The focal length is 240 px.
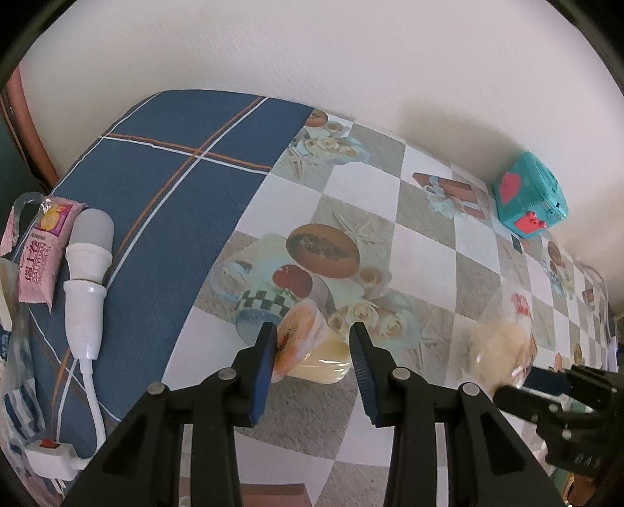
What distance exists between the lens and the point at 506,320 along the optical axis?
0.558 ft

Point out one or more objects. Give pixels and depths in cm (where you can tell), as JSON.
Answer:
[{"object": "small jelly cup", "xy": [308, 347], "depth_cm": 10.4}, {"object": "pink snack packet", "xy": [43, 254]}, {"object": "checked tablecloth", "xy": [421, 254], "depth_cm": 18.3}, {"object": "white plug-in lamp", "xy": [88, 281]}]

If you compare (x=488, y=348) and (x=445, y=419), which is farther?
(x=488, y=348)

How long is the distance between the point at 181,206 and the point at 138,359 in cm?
11.9

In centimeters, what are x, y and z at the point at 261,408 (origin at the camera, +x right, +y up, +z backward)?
(-1.8, -5.0, -7.4)

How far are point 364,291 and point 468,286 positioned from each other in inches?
4.08

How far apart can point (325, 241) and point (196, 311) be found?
0.329ft

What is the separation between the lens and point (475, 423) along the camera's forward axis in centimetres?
4.7

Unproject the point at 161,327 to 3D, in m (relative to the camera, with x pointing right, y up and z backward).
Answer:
(-0.095, -0.038, -0.128)

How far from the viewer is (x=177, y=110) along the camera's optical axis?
0.229m

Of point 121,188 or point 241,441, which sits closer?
point 241,441

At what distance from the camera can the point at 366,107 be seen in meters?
0.242

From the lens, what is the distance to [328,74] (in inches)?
8.53

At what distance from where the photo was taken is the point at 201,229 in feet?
0.530

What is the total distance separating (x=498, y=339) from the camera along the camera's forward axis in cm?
15.1

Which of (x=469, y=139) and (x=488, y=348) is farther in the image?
(x=469, y=139)

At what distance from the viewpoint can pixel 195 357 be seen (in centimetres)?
12.5

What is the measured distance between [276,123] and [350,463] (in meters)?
0.312
